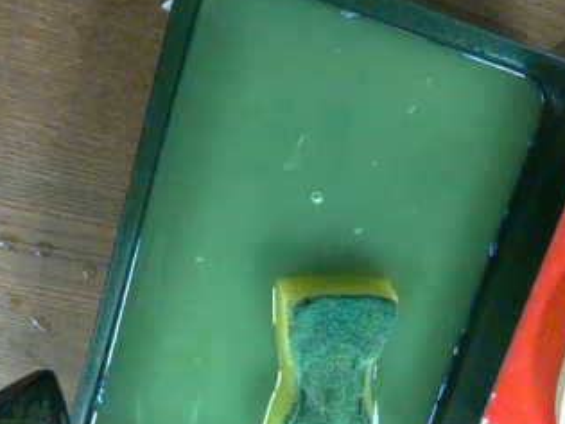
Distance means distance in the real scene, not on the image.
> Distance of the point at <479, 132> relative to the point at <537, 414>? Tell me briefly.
Just about 17.5 cm.
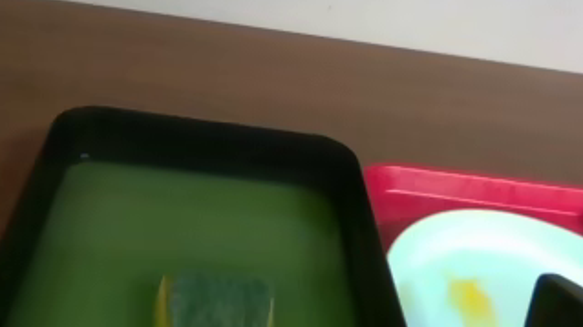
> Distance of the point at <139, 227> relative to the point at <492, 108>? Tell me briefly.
Just about 37.3 cm.
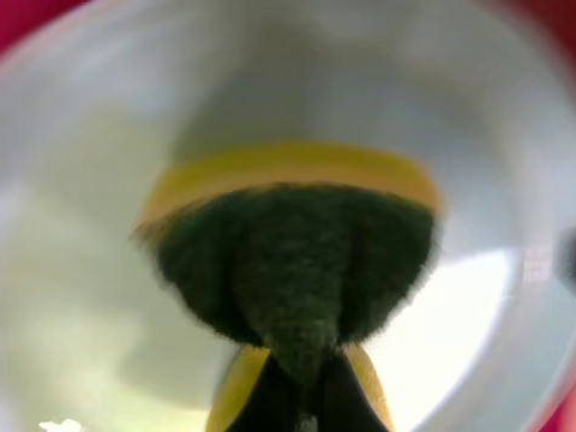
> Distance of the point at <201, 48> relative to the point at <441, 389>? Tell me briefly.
Just about 14.0 cm.
